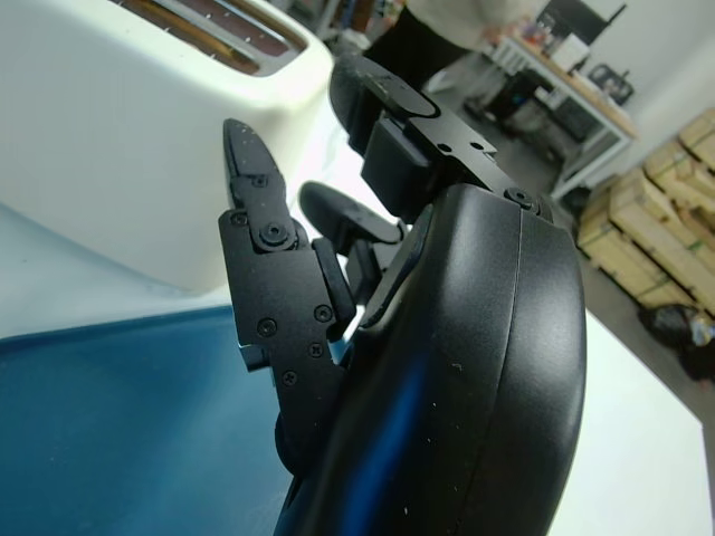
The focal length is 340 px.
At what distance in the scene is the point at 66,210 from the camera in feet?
0.643

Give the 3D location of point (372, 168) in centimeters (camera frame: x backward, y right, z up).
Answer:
(-10.4, 0.8, 3.0)

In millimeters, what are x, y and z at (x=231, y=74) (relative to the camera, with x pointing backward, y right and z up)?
(-139, -48, 79)

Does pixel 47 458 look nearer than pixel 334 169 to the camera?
Yes

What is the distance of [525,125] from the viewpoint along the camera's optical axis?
3726 mm

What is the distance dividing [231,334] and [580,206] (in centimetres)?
377.2

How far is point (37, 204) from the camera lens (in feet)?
0.647

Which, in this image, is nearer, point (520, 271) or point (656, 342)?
point (520, 271)

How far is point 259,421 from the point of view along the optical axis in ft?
0.716

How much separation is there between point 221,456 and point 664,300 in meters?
3.652

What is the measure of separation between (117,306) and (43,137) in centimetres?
10.5

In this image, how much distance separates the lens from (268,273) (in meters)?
0.081

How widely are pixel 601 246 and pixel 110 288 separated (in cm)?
329.2

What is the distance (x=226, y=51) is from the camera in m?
0.165

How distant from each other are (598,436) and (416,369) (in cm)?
45.6

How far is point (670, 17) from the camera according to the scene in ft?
9.728

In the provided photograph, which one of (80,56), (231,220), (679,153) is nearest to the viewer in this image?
(231,220)

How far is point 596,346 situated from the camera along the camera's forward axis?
474 millimetres

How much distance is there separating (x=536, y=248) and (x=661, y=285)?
3559 millimetres

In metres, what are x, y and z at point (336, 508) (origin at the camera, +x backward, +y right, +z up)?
(-0.052, -0.002, -0.038)

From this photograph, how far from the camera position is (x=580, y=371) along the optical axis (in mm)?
60

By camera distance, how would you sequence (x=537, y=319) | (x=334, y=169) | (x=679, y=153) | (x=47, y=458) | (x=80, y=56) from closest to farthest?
(x=537, y=319), (x=80, y=56), (x=47, y=458), (x=334, y=169), (x=679, y=153)

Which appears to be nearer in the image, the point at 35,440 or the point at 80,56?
the point at 80,56
